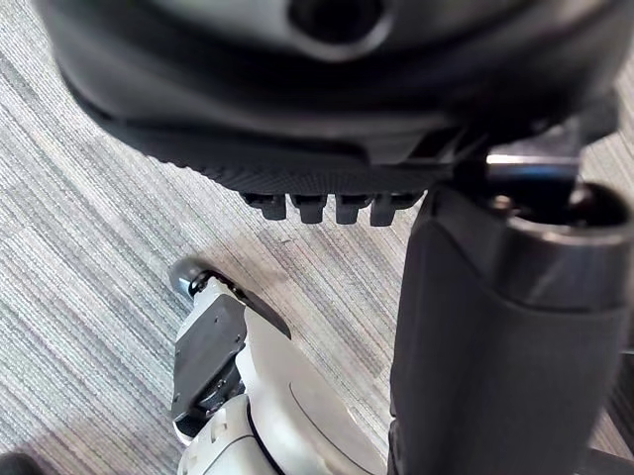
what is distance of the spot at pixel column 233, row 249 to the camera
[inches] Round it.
The camera is 19 inches from the spot at pixel column 233, row 249.
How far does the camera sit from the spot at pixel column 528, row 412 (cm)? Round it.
Maybe 4 centimetres.
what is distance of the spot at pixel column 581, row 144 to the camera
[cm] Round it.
That's 4 centimetres.
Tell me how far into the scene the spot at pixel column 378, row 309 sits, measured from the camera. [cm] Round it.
About 54 centimetres from the camera.
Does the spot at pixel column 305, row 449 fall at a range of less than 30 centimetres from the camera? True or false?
True.
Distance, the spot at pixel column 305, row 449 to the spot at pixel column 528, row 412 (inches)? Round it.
My estimate is 5 inches.
